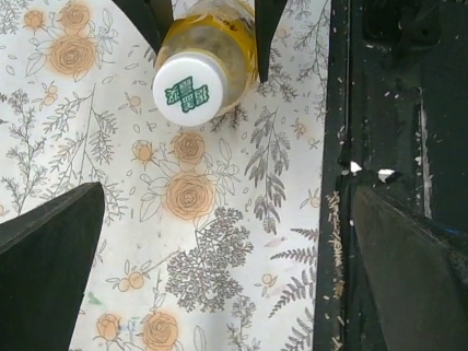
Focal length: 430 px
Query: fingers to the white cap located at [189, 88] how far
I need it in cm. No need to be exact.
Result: approximately 5 cm
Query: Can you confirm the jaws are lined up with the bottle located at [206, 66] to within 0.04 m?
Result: yes
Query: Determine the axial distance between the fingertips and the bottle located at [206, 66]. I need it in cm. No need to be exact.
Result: approximately 5 cm
